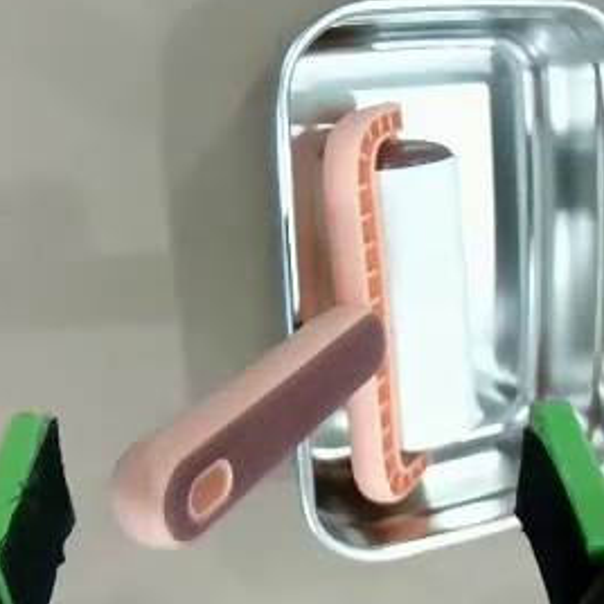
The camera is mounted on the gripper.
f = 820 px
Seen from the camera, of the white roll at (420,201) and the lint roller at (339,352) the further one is the white roll.
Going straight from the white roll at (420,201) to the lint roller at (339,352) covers 66 mm.
